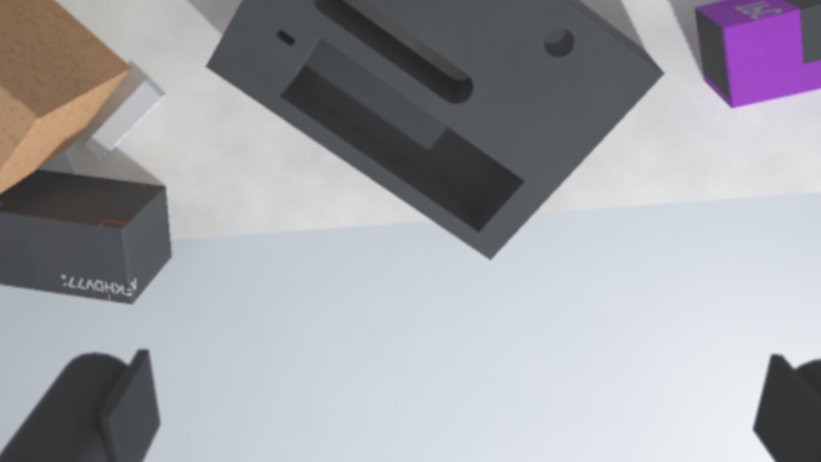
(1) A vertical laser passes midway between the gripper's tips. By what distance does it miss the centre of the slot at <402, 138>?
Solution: Approx. 7.5cm
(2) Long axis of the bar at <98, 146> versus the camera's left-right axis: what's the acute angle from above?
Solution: Approx. 41 degrees
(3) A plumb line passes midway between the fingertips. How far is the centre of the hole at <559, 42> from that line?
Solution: Approx. 4.1cm
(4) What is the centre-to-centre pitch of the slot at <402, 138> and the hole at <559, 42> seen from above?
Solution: Approx. 10.2cm
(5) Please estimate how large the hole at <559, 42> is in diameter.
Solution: Approx. 1.6cm
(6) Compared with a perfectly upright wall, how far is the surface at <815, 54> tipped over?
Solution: Approx. 90 degrees
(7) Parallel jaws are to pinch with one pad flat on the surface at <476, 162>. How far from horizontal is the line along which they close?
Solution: Approx. 90 degrees
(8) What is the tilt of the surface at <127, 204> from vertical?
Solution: Approx. 0 degrees
